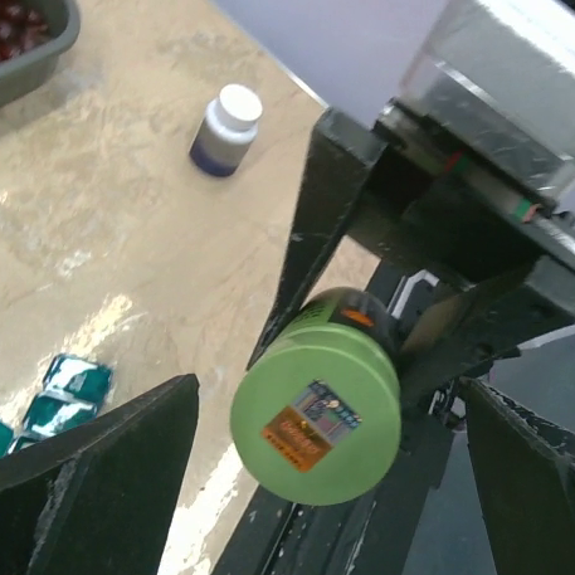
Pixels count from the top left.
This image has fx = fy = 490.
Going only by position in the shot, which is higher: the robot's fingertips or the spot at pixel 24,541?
In the shot, the robot's fingertips appear higher than the spot at pixel 24,541.
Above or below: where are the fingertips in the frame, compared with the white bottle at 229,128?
The fingertips appear below the white bottle at 229,128 in the frame.
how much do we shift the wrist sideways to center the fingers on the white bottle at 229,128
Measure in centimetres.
Looks like 10.4 cm to the left.
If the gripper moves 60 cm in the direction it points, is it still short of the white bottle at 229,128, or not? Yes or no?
no
